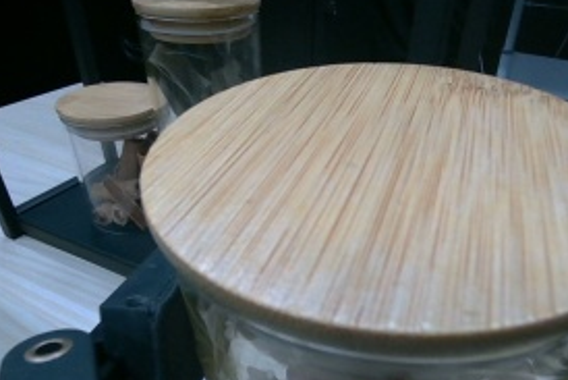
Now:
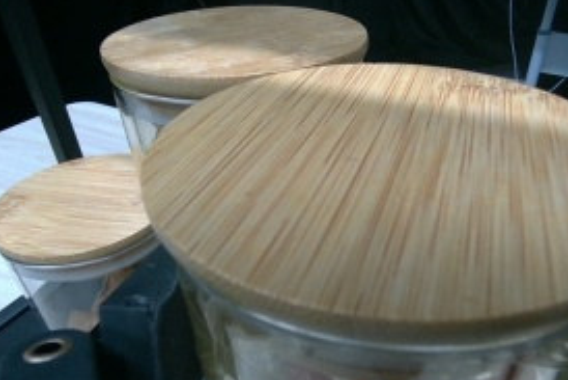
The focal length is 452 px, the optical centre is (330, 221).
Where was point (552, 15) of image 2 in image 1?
[514, 37]
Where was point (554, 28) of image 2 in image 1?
[516, 48]
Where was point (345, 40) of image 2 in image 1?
[246, 2]
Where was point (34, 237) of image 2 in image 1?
[84, 111]
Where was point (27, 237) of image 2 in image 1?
[80, 111]
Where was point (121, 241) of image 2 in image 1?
[132, 115]
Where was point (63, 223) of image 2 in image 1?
[99, 107]
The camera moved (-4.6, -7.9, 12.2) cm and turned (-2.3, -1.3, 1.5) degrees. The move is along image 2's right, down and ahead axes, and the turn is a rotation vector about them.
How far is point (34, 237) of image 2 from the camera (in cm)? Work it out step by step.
In image 1: (84, 111)
Lens distortion: small
Corrected for the turn = (84, 111) rotated by (2.3, 1.3, -1.5) degrees = (92, 99)
Shift in y = 99 - 237 = -138 px
Pixels from centre = 99 - 221 = -122 px
Depth = (focal length * move down - pixels from centre * move ahead) / shift = (452 * (-7.9) - (-122) * 12.2) / (-138) = (-3570.8 - (-1488.4)) / (-138) = -2082.4 / (-138) = 15.1 cm
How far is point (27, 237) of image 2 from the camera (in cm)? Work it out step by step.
In image 1: (80, 111)
Lens distortion: small
Corrected for the turn = (80, 111) rotated by (2.3, 1.3, -1.5) degrees = (88, 100)
Shift in y = 100 - 237 = -137 px
Pixels from centre = 100 - 221 = -121 px
Depth = (focal length * move down - pixels from centre * move ahead) / shift = (452 * (-7.9) - (-121) * 12.2) / (-137) = (-3570.8 - (-1476.2)) / (-137) = -2094.6 / (-137) = 15.3 cm
